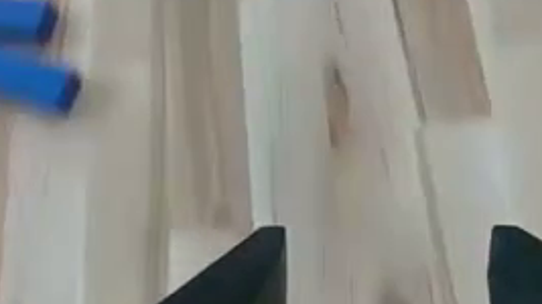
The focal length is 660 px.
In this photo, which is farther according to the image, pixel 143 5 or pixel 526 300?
pixel 143 5

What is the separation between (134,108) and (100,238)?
7.5 centimetres

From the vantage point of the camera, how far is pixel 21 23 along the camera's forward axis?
0.391m

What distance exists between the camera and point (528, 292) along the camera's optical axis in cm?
8.4

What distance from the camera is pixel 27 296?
344 millimetres

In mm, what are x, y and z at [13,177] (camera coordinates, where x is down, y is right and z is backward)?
(14, -139, -371)

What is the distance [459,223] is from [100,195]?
0.189 metres

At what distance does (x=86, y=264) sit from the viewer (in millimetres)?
347

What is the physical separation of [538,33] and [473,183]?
0.099 meters

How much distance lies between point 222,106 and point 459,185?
0.446 feet

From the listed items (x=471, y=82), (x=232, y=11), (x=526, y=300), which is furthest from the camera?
(x=232, y=11)

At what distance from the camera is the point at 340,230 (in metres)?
0.334

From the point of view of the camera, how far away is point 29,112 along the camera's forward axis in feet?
1.263

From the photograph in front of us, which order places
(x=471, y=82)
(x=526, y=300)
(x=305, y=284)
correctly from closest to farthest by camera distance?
(x=526, y=300) → (x=305, y=284) → (x=471, y=82)

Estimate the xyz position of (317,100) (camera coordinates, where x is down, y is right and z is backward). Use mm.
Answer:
(-29, 27, -363)

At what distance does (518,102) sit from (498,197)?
0.056 metres

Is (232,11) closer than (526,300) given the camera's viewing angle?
No

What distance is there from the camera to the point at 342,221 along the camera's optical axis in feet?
1.101

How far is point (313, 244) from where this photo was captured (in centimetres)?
33.4

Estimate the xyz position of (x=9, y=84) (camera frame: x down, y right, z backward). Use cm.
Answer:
(-3.8, -14.3, -37.7)

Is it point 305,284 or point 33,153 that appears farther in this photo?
point 33,153

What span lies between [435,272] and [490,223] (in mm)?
38

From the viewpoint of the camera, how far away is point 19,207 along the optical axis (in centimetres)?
36.4
